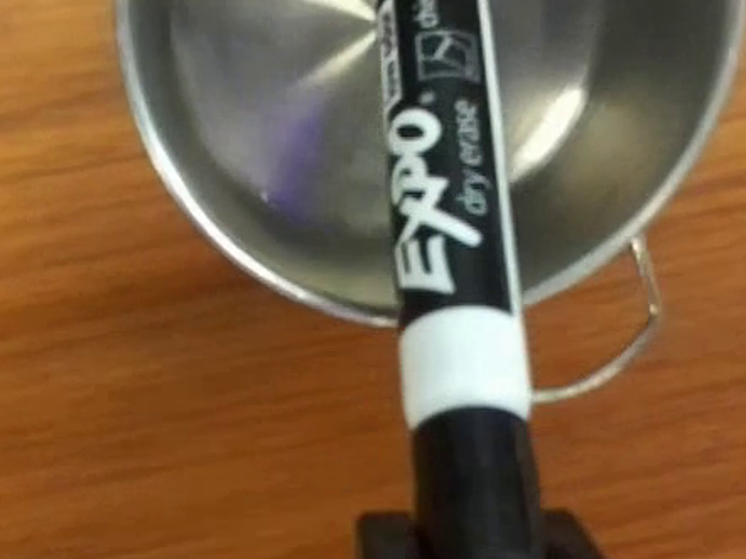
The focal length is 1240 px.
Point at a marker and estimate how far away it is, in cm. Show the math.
Pixel: (453, 238)
Edge pixels: (393, 273), (515, 260)
Apparent size = √((515 − 393)² + (273 − 260)²) = 123 px
True size ≈ 1.7 cm
Depth = focal length × true size ÷ apparent size = 1240 × 1.7 ÷ 123 = 17.1 cm
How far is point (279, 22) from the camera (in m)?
0.25
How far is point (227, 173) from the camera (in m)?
0.25
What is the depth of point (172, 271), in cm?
27.0
